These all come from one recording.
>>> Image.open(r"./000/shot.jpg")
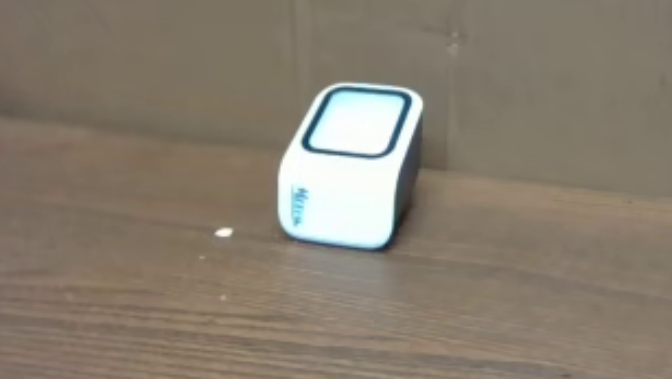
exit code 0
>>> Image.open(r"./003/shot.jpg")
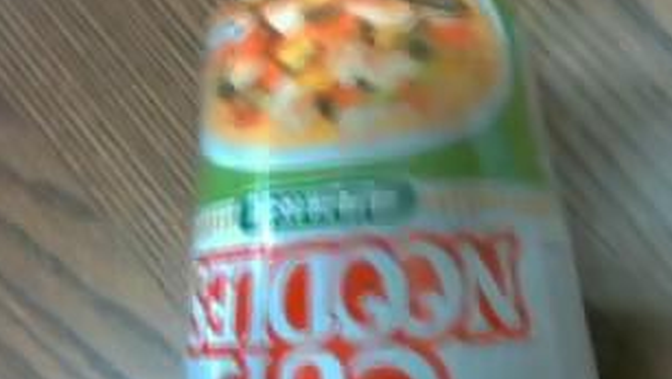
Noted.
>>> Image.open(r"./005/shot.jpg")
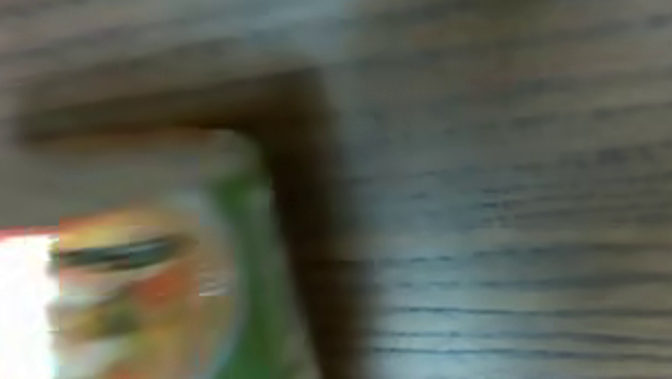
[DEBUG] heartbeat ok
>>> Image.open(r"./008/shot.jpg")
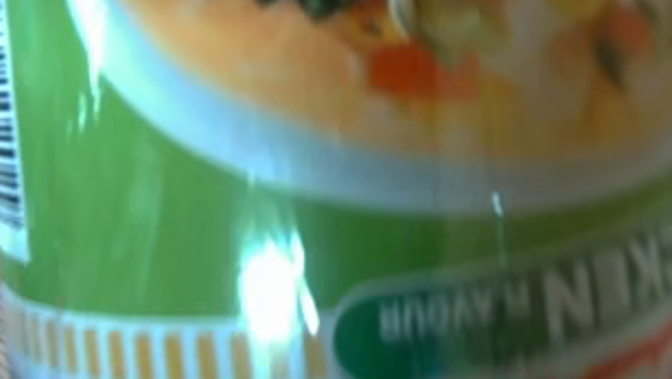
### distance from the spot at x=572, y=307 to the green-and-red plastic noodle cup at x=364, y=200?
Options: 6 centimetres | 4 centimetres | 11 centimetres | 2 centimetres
2 centimetres

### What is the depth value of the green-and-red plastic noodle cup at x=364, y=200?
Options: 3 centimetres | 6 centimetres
6 centimetres

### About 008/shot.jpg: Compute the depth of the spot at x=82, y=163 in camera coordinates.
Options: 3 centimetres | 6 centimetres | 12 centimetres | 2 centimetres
6 centimetres

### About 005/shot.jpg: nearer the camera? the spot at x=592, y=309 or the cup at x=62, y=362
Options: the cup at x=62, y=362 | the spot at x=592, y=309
the cup at x=62, y=362

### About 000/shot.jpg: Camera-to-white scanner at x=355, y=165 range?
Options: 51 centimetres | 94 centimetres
51 centimetres

